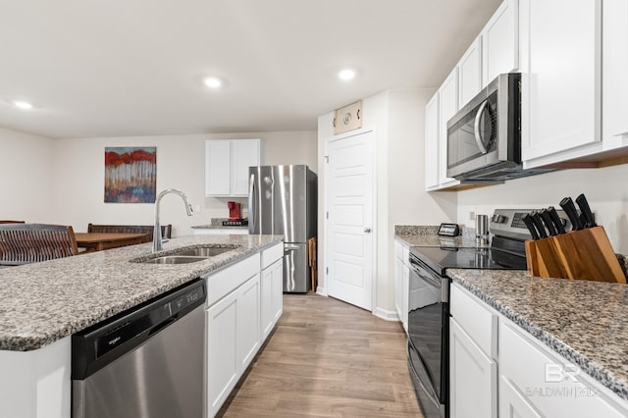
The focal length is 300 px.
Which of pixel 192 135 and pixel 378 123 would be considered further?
pixel 192 135

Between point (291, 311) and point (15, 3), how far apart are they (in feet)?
10.7

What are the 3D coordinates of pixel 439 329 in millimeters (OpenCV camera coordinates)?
(587, 564, 1420)

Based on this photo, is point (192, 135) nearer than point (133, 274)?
No

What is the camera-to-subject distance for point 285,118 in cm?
430

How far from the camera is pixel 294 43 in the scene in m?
2.36

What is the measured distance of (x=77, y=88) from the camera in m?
3.24

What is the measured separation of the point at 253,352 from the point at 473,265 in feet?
5.05

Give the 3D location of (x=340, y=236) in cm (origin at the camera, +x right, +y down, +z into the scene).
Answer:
(33, 35, 380)

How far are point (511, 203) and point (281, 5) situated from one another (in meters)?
2.02

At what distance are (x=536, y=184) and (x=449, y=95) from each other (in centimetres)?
95

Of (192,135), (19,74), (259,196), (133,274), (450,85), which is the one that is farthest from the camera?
(192,135)

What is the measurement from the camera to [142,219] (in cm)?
534

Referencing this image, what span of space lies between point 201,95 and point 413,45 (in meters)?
2.33

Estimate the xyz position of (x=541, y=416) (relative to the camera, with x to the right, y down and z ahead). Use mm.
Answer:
(517, 473, 689)

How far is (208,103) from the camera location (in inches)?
146

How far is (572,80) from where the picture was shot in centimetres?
103

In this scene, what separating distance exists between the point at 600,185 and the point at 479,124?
0.57 meters

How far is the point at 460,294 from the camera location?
1230 millimetres

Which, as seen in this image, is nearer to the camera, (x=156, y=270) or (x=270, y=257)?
(x=156, y=270)

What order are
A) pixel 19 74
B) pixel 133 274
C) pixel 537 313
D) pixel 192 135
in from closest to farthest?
pixel 537 313, pixel 133 274, pixel 19 74, pixel 192 135

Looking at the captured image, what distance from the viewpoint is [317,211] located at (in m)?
4.57

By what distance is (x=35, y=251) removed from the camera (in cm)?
300
